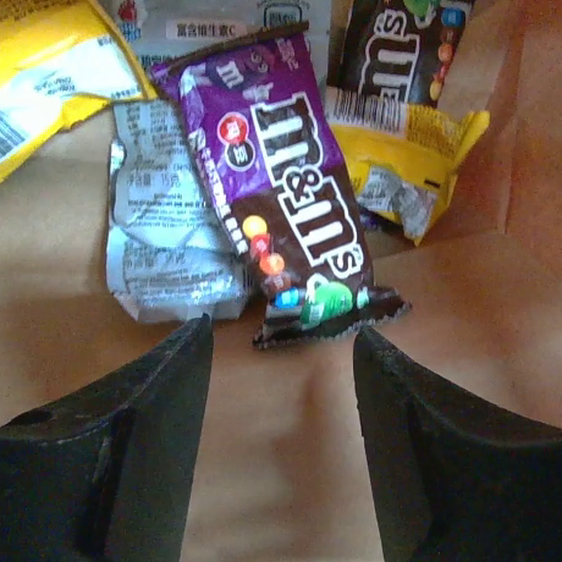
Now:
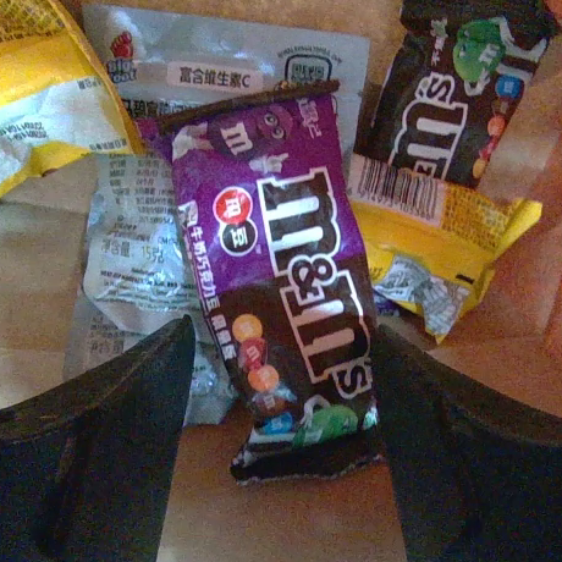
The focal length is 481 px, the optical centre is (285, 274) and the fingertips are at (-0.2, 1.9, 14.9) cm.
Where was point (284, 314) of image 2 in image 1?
[283, 215]
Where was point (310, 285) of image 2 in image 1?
[302, 190]
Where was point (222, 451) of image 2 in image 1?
[244, 333]
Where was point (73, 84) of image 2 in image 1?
[94, 42]
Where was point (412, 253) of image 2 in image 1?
[384, 162]
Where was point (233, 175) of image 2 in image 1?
[231, 104]
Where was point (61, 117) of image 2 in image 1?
[86, 71]
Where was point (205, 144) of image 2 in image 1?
[205, 81]
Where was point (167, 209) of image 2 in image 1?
[179, 141]
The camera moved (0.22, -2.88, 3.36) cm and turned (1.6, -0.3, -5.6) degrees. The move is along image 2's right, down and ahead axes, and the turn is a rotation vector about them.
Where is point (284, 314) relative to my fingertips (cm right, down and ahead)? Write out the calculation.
In image 1: (283, 215)
Lens distortion: small
Without the rotation = (283, 215) rotated by (-1.6, 0.3, 5.6) degrees = (291, 229)
Parallax in y = 229 − 314 = -85 px
Pixels from centre = 229 − 274 = -45 px
Depth = (focal length × move down − pixels from centre × move ahead) / parallax = (481 × (-2.88) − (-45) × 3.36) / (-85) = (-1385.28 − (-151.2)) / (-85) = -1234.08 / (-85) = 14.5 cm
Right of the camera = (x − centre x) × depth / focal length = (284 − 285) × 14.5 / 481 = 0.0 cm
Down from the camera = (y − centre y) × depth / focal length = (314 − 274) × 14.5 / 481 = 1.2 cm
Offset = (right, down, depth) − fingertips = (0.0, 1.2, 14.5) − (-0.2, 1.9, 14.9) = (0.2, -0.7, -0.4) cm
Between the fingers? yes
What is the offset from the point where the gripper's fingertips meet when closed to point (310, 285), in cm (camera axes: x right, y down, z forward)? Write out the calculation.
In image 1: (302, 190)
Lens distortion: small
Without the rotation = (302, 190) rotated by (-1.6, 0.3, 5.6) degrees = (312, 206)
Parallax in y = 206 − 285 = -79 px
Pixels from centre = 206 − 274 = -68 px
Depth = (focal length × move down − pixels from centre × move ahead) / parallax = (481 × (-2.88) − (-68) × 3.36) / (-79) = (-1385.28 − (-228.48)) / (-79) = -1156.8 / (-79) = 14.6 cm
Right of the camera = (x − centre x) × depth / focal length = (310 − 285) × 14.6 / 481 = 0.8 cm
Down from the camera = (y − centre y) × depth / focal length = (285 − 274) × 14.6 / 481 = 0.3 cm
Offset = (right, down, depth) − fingertips = (0.8, 0.3, 14.6) − (-0.2, 1.9, 14.9) = (1.0, -1.6, -0.3) cm
Between the fingers? maybe
